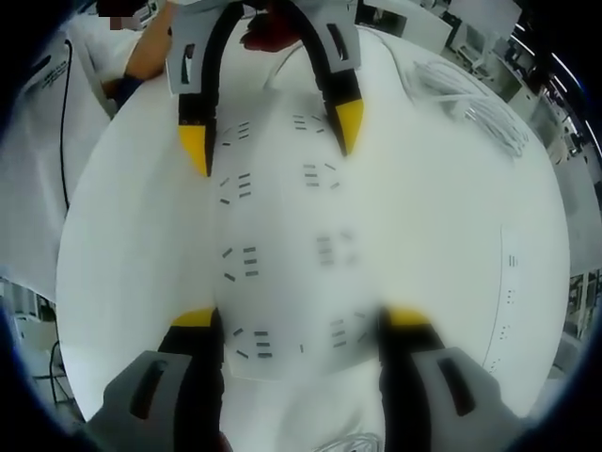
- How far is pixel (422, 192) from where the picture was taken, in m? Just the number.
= 0.147
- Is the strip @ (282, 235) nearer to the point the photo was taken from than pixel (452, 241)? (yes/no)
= Yes.
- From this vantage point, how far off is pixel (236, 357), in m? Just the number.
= 0.091
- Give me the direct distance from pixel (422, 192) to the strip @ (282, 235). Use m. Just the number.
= 0.126
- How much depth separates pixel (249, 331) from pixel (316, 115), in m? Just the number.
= 0.047
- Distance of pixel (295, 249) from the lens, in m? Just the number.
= 0.106
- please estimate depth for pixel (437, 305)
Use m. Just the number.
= 0.121
